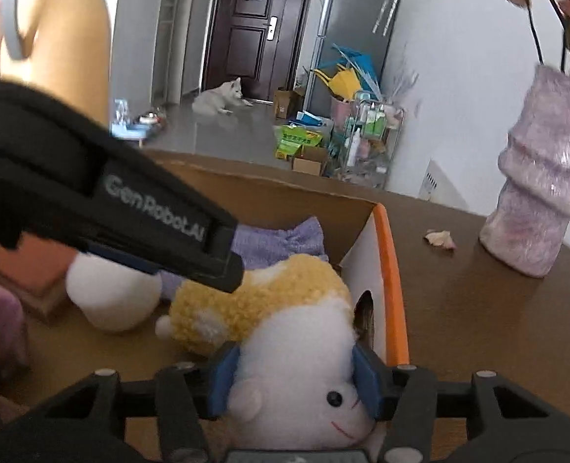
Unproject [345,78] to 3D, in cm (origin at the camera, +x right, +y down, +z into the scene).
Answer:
(40.2, -104.7, 232.1)

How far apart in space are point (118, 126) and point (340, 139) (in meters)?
1.798

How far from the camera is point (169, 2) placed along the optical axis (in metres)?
2.970

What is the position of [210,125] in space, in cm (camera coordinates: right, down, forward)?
(-70.6, -100.8, 333.5)

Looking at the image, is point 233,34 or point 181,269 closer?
point 181,269

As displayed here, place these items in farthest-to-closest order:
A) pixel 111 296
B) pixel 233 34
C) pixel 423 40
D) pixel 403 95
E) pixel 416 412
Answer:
pixel 233 34 → pixel 403 95 → pixel 423 40 → pixel 111 296 → pixel 416 412

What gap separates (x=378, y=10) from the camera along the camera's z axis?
93.49 inches

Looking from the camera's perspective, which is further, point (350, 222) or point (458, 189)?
point (458, 189)

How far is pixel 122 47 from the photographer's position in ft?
7.767

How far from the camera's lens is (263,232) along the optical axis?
0.277m

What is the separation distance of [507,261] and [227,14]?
4.622 m

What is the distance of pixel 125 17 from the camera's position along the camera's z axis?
2.244 metres

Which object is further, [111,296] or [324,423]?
[111,296]

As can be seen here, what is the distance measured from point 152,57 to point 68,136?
3.535 m

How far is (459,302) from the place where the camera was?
307 mm

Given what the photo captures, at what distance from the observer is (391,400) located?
0.315 feet

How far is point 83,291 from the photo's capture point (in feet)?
0.644

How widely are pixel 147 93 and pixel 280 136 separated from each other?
57.69 inches

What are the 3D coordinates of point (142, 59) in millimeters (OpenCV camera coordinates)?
(-1250, -1521, 2791)

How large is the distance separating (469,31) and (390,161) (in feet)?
3.012

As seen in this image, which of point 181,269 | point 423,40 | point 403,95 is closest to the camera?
point 181,269

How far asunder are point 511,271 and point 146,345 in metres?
0.394

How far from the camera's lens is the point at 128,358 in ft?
0.641
